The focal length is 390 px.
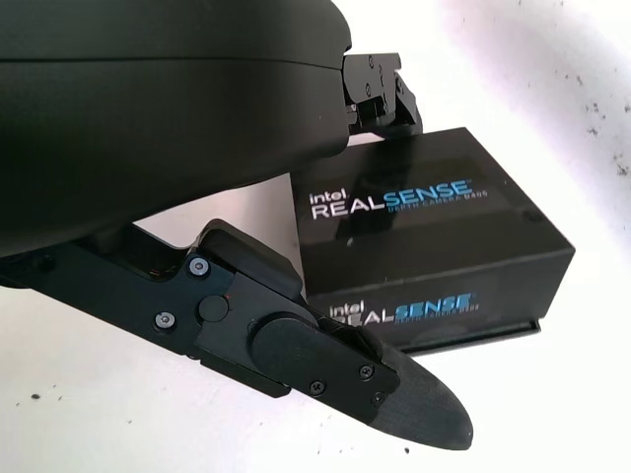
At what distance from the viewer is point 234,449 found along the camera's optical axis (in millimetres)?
183

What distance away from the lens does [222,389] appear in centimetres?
19.1

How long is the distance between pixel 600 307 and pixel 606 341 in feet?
0.056

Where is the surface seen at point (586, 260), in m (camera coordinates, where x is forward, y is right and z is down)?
(0.209, 0.148, 0.015)

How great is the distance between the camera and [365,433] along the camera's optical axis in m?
0.185

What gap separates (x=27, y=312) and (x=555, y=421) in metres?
0.276

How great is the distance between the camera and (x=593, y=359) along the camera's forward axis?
19.2 cm

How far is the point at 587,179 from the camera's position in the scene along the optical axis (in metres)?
0.229

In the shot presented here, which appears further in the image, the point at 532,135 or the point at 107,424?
the point at 532,135

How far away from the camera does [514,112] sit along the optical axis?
0.247 meters

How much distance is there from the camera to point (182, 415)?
0.188 m

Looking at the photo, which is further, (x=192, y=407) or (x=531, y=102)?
(x=531, y=102)

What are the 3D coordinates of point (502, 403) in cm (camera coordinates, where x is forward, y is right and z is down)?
(18.5, 9.0, 8.2)

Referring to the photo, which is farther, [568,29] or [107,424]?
[568,29]

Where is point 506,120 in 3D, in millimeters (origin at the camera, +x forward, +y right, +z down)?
(245, 122, -72)

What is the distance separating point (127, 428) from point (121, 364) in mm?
31

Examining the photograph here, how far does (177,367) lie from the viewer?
19.6 cm

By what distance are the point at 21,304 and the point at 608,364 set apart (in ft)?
1.018

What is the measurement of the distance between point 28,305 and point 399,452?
210 millimetres

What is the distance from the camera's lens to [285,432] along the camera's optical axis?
18.5 centimetres

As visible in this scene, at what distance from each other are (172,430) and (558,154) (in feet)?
0.876
